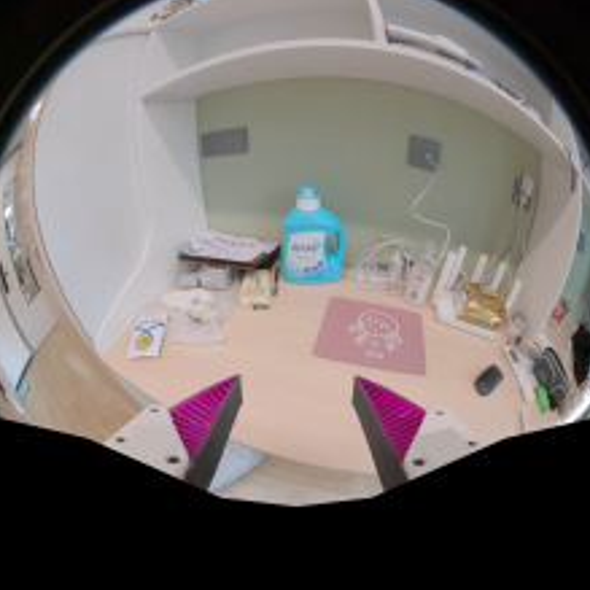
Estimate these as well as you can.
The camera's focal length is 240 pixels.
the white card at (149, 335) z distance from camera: 0.50 meters
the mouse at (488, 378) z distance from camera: 0.38 meters
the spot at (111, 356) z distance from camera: 0.46 meters
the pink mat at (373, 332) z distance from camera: 0.54 meters
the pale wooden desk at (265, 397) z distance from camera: 0.42 meters
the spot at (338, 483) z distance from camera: 0.83 meters
